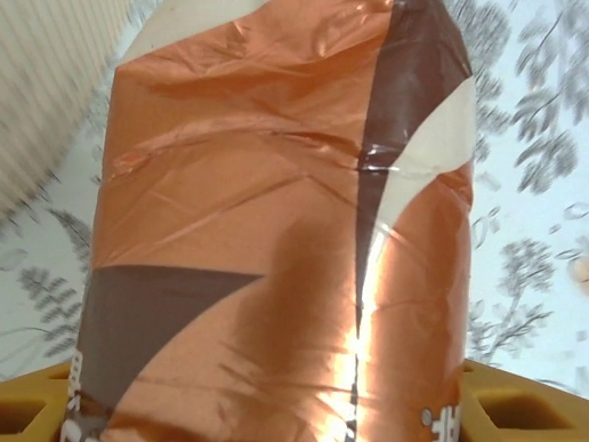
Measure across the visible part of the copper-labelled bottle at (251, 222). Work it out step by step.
Physical size ~ 5.4 cm
Opposite edges: (96, 213), (471, 236)
Size in the image = sqrt((471 - 96)**2 + (236 - 213)**2) = 376 px
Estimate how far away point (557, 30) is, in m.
0.19
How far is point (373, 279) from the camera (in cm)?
5.5
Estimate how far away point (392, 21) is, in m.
0.06
